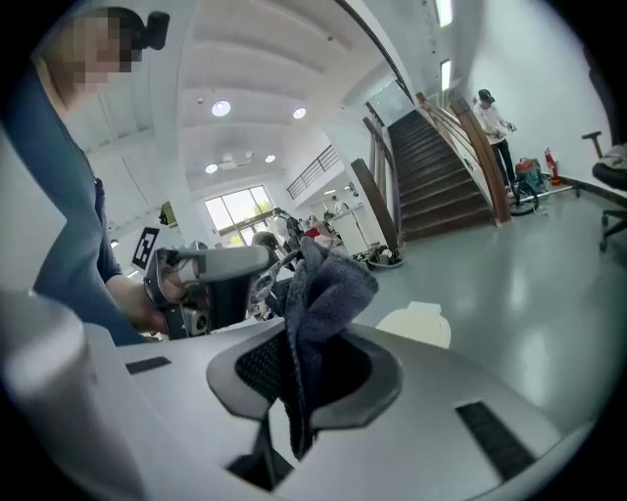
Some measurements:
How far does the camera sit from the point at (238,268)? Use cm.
16.3 centimeters
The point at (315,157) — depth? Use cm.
649.5 centimeters
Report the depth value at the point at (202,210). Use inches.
232.8 inches
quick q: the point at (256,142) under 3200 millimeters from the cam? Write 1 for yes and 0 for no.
0
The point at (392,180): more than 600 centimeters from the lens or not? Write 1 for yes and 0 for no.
0
